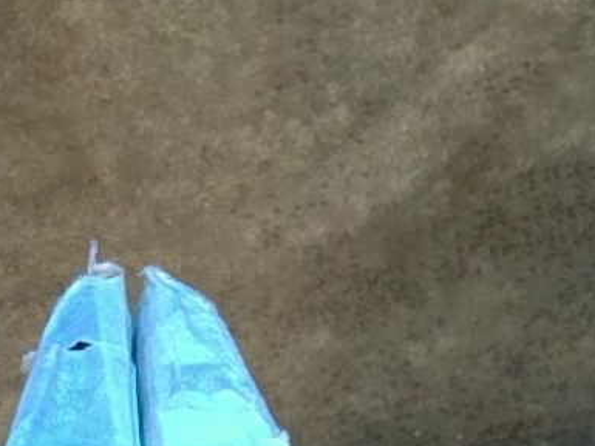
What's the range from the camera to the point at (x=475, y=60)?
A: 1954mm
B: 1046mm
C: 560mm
C
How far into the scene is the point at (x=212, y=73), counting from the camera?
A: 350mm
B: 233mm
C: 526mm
C
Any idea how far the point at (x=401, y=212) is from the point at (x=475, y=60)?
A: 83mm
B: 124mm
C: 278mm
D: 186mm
A
